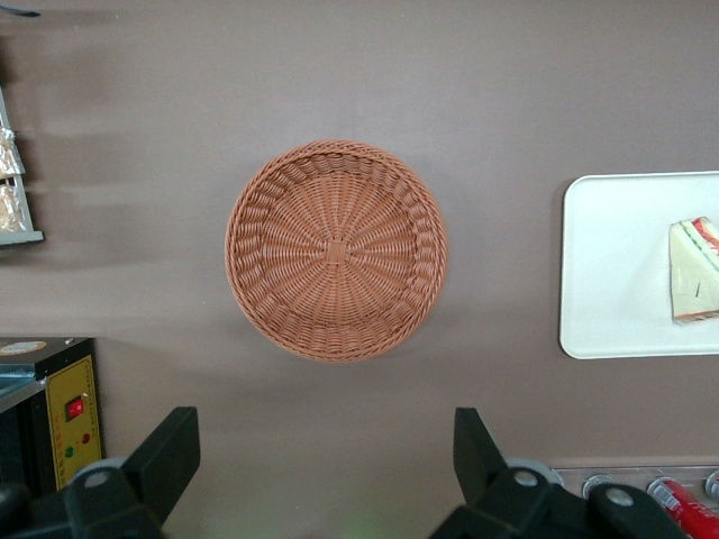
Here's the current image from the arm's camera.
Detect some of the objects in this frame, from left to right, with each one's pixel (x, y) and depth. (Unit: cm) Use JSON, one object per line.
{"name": "clear plastic food package", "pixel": [11, 217], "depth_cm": 59.1}
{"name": "gray rack", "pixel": [29, 235], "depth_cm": 60.0}
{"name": "black and yellow machine", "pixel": [51, 425], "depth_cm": 55.5}
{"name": "brown wicker basket", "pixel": [336, 250], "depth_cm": 61.6}
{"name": "white tray", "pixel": [616, 299], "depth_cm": 62.7}
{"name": "red can", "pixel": [693, 518], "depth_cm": 58.0}
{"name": "sandwich", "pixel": [693, 244], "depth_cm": 59.6}
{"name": "gray rack", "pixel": [693, 478], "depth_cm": 66.6}

